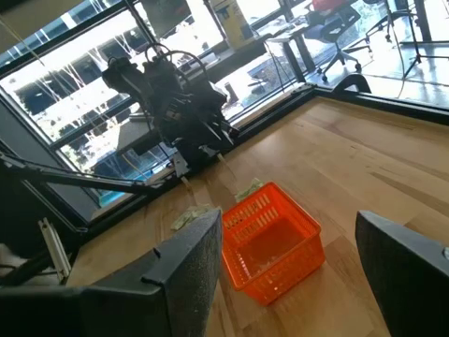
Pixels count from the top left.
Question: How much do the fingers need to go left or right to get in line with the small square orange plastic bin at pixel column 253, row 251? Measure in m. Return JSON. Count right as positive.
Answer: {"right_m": -0.024}

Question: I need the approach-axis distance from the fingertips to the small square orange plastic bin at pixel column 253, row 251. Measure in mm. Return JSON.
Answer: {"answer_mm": 269}

